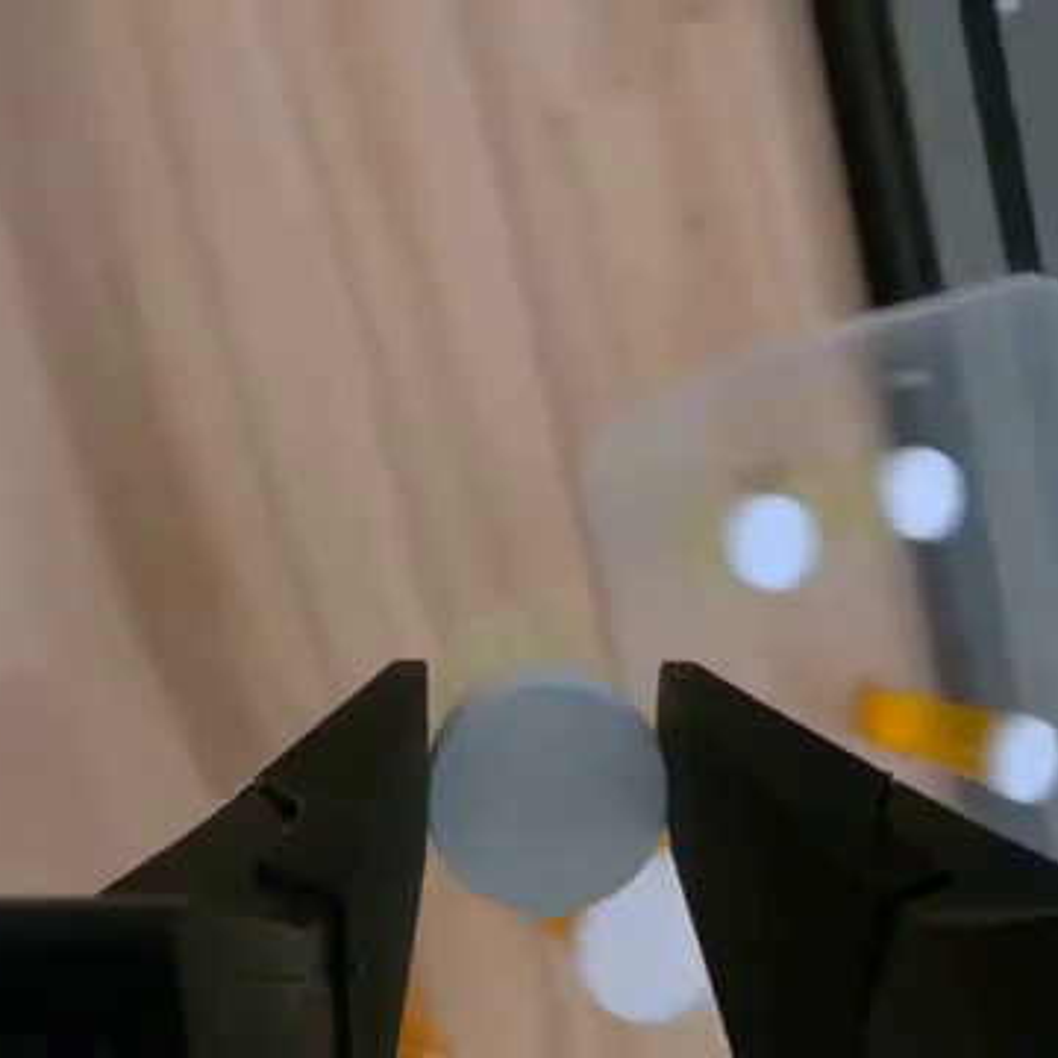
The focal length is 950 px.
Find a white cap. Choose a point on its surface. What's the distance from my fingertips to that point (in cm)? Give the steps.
Where the fingertips would meet: pixel (559, 695), depth ≈ 10.9 cm
White cap: pixel (1030, 745), depth ≈ 30.7 cm
Ahead = object depth − fingertip depth = 30.7 − 10.9 = 19.8 cm
Right of the fingertips ≈ 17.3 cm
Down from the fingertips ≈ 5.0 cm
Total distance = √(ahead² + right² + down²) = √(19.8² + 17.3² + 5.0²) = 26.8 cm
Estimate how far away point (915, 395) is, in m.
0.358
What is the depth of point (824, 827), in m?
0.067
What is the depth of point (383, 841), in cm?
7.3
